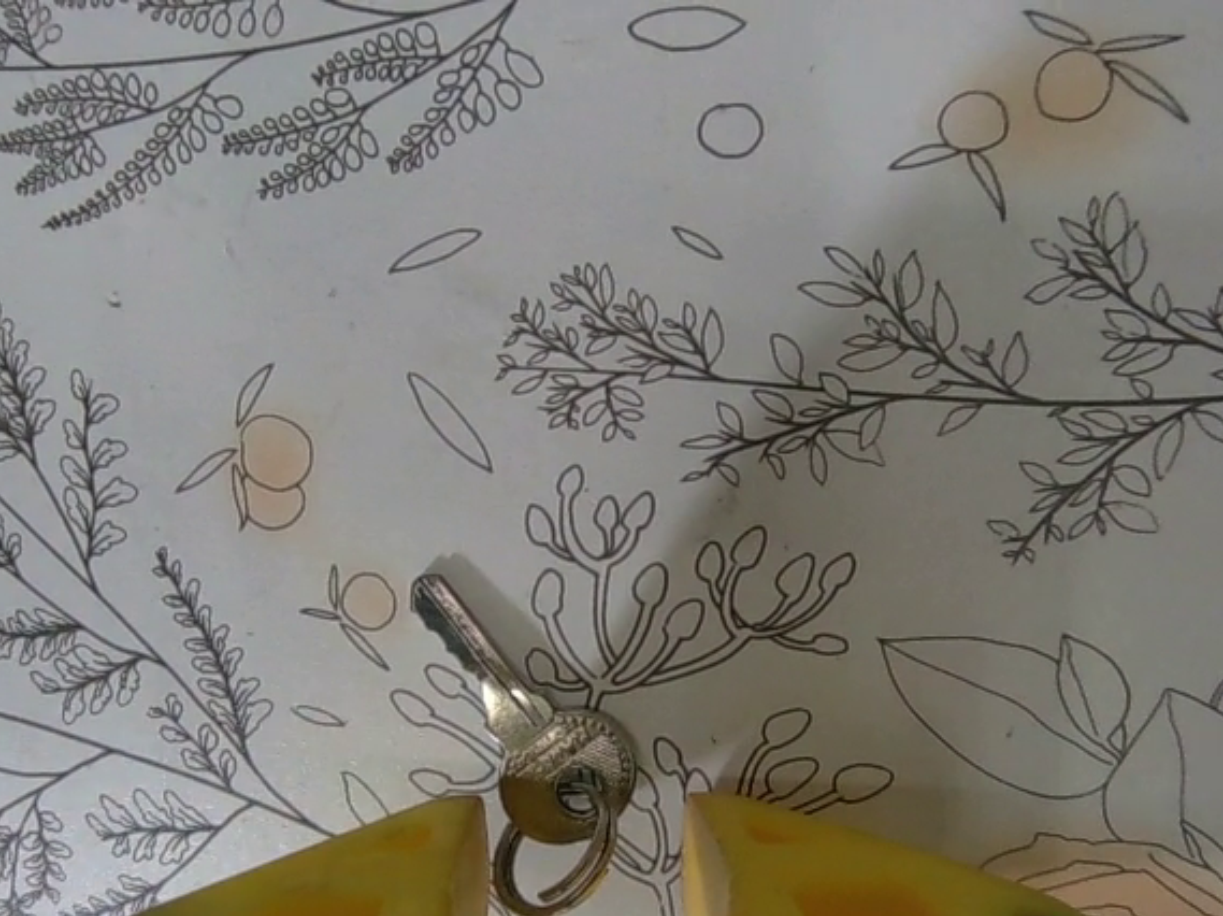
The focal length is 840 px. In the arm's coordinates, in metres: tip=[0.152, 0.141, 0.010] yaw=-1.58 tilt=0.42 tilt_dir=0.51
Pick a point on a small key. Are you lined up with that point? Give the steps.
Small key: pixel (559, 751)
Spot straight below the gripper: (589, 833)
Offset right in the picture ≈ -0.003 m
Offset up in the picture ≈ 0.009 m
Picture right, in the arm's axes = (cos(yaw), sin(yaw)) = (cos(-1.58), sin(-1.58)) = (-0.009, -1.000)
Picture up, in the arm's axes = (-sin(yaw), cos(yaw)) = (1.000, -0.009)
Move = offset right · picture right + offset up · picture up = -0.003 · (-0.009, -1.000) + 0.009 · (1.000, -0.009) = (0.009, 0.003) m
Goal = tip + move = (0.152, 0.141) + (0.009, 0.003) = (0.161, 0.144) m
Length of the move = √(0.009² + 0.003²) = 0.009 m
Lined up (within 0.02 m)? 0.009 < 0.02, so yes
